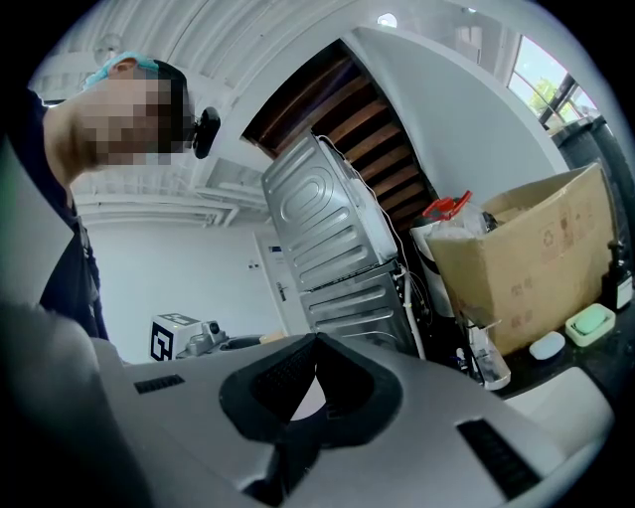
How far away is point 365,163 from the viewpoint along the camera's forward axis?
4.914ft

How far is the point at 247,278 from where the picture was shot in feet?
6.724

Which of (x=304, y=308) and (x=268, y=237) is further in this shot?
(x=268, y=237)

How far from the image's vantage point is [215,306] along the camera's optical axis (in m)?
1.560

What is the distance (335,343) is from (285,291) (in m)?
2.497

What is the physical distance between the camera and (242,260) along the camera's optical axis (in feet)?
6.897

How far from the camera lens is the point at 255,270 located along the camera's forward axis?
2.200 m

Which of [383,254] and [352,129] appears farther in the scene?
[352,129]

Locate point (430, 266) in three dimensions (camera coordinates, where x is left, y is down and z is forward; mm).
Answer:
(-828, 92, 940)

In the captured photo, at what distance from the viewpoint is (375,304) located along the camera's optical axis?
0.575 metres

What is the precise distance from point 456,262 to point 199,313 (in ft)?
6.993

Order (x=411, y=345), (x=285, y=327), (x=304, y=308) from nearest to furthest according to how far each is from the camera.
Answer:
(x=411, y=345) < (x=304, y=308) < (x=285, y=327)

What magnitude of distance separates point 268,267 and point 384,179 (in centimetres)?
211.6

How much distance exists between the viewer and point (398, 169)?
4.926 ft

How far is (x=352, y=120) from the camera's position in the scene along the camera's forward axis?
114.5cm

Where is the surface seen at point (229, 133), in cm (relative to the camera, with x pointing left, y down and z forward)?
(77.9, -106.1, 100.4)

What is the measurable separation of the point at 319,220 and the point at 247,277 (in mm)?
1778

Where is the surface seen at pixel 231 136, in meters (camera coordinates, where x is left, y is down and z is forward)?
(0.777, -1.056, 1.041)

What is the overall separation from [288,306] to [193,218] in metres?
1.943

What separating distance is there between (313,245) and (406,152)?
1.518 meters

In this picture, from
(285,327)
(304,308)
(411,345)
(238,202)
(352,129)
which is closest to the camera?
(411,345)

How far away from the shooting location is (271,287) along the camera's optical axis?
2.290m

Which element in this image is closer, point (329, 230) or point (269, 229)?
point (329, 230)
